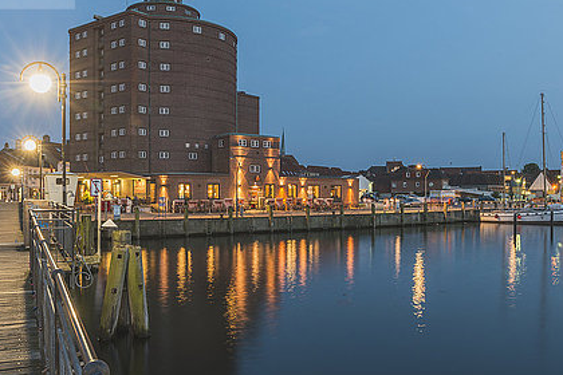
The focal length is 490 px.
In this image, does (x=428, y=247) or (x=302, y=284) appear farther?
(x=428, y=247)

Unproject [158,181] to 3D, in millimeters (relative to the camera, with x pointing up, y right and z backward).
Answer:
(740, -14848, -59422)

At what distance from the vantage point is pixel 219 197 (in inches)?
2460

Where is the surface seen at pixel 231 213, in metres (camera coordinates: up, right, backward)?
(-2.54, -4.91, -48.03)

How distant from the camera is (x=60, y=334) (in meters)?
5.28

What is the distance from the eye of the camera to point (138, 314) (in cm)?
1761

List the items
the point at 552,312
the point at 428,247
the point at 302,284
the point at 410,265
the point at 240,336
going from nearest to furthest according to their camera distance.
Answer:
the point at 240,336, the point at 552,312, the point at 302,284, the point at 410,265, the point at 428,247

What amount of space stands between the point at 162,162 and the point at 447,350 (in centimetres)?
5627

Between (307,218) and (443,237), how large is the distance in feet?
49.3

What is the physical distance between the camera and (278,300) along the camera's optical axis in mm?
25146

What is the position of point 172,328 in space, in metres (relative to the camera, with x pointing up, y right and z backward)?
(-5.58, -4.32, -19.52)

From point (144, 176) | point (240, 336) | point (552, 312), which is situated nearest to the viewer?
point (240, 336)

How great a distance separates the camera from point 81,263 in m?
24.2

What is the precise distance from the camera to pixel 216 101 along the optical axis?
244ft

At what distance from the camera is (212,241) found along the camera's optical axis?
44.4 m

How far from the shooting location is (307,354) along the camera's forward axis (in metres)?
17.4

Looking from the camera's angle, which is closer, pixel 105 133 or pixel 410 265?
pixel 410 265

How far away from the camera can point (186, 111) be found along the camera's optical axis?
2800 inches

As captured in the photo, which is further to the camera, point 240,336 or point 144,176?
point 144,176

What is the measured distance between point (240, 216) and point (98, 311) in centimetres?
2971

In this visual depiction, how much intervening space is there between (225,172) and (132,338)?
155 feet

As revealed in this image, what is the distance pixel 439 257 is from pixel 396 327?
21.3m

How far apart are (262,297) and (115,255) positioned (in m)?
10.2
